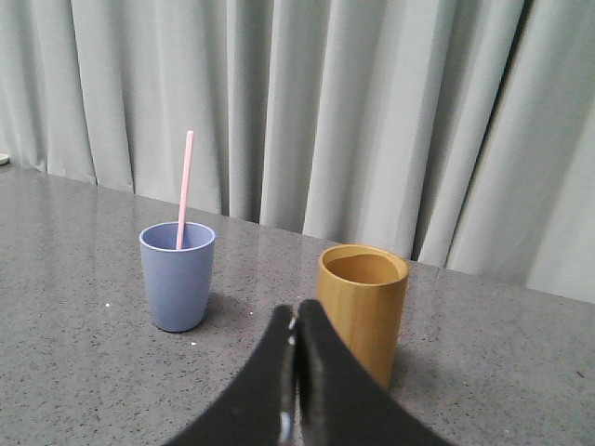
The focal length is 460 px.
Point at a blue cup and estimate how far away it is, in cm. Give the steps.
Position in the image: (177, 274)
Edges: (144, 277), (210, 277)
Size in pixels = 210 − 144 = 66 px
Real size ≈ 6.7 cm
Distance from the camera = focal length × real size / size in pixels = 460 × 6.7 / 66 = 46.7 cm
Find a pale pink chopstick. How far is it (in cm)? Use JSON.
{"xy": [191, 134], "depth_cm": 52.3}
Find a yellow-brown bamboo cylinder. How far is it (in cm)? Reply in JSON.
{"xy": [363, 288], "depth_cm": 37.0}
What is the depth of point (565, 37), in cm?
57.7
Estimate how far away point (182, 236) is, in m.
0.516
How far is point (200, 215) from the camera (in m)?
0.841
